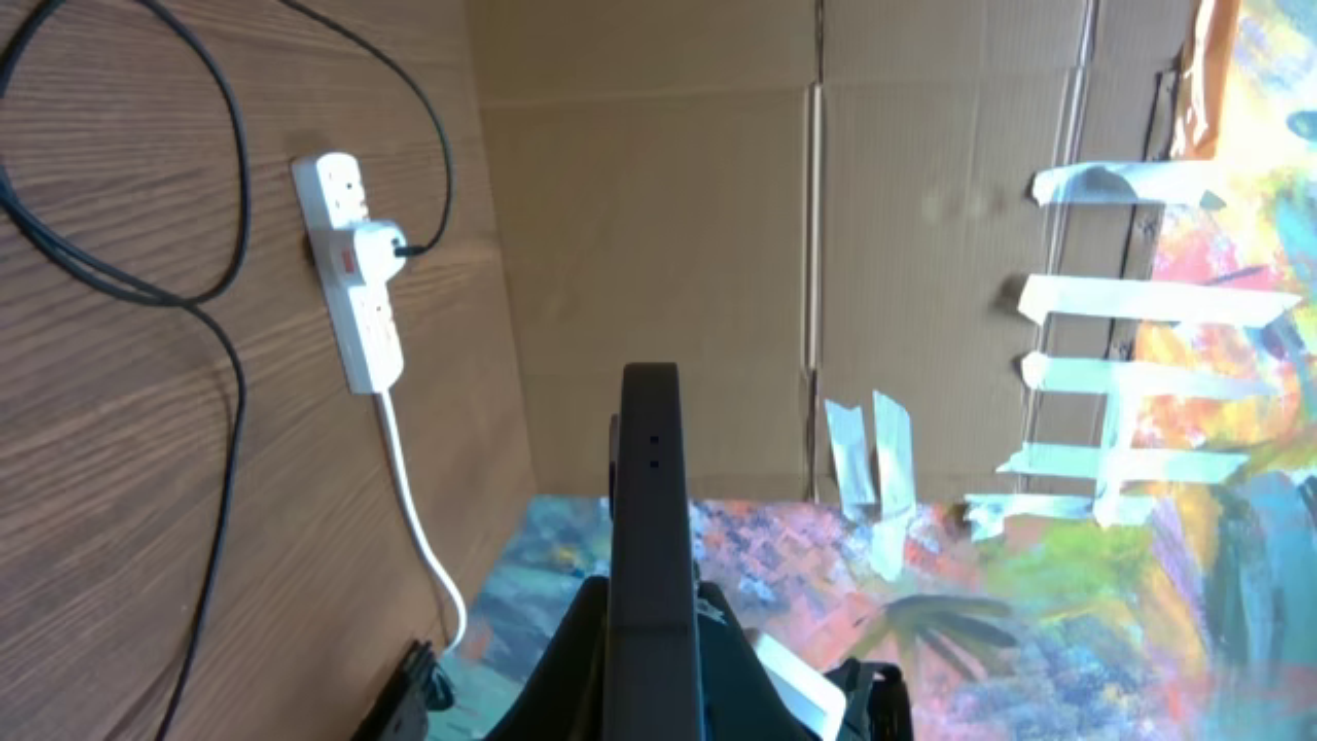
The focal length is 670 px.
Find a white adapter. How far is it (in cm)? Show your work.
Pixel: (354, 243)
Edge pixels: (334, 152), (394, 381)
Span in pixels = √((394 − 334)² + (381 − 152)²) = 237 px
Physical span ≈ 20.6 cm
Depth = focal length × physical span / span in pixels = 670 × 20.6 / 237 = 58.2 cm
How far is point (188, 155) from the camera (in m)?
0.435
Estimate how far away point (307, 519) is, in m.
0.543
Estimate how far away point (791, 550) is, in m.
1.092
